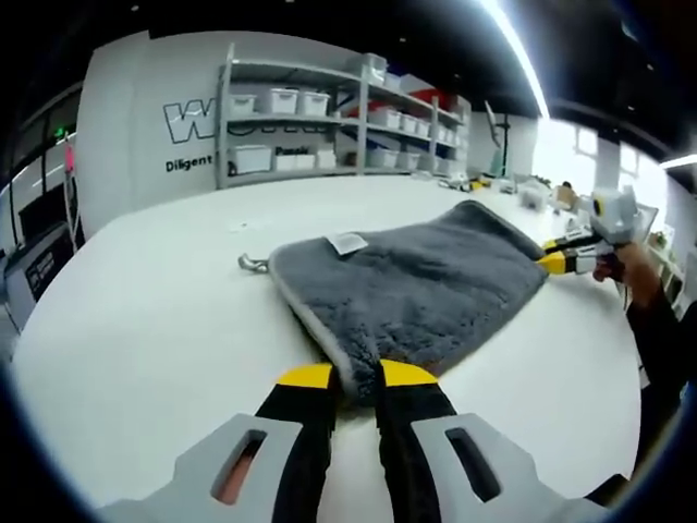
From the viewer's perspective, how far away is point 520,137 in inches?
152.74

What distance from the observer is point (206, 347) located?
132 mm

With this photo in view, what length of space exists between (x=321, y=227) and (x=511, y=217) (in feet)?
1.876

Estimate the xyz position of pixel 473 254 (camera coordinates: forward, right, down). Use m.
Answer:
(0.225, 0.130, -0.007)

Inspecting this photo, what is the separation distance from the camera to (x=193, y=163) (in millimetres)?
1865

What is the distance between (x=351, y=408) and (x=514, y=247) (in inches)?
11.44

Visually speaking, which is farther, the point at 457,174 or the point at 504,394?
the point at 457,174

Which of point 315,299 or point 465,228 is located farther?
point 465,228

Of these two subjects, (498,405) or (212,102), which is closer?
(498,405)

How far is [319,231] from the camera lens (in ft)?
1.157

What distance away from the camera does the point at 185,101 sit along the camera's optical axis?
1.496 meters

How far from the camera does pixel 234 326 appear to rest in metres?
0.156

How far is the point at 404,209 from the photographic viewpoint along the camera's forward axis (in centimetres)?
51.9

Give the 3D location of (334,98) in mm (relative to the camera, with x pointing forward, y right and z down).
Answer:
(2547, -233, -2182)

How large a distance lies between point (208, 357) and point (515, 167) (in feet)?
20.329

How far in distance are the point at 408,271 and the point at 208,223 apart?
39.6 cm

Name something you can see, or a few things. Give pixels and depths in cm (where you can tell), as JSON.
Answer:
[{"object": "grey towel", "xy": [419, 286], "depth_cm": 18.0}, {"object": "white table", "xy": [154, 316]}]

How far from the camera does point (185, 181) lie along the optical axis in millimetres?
1880
